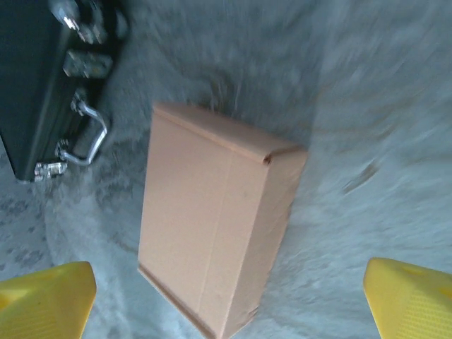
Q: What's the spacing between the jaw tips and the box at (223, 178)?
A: 7.5 centimetres
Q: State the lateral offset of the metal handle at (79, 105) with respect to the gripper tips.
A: Left by 16.2 centimetres
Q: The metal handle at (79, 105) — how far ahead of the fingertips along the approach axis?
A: 23.2 centimetres
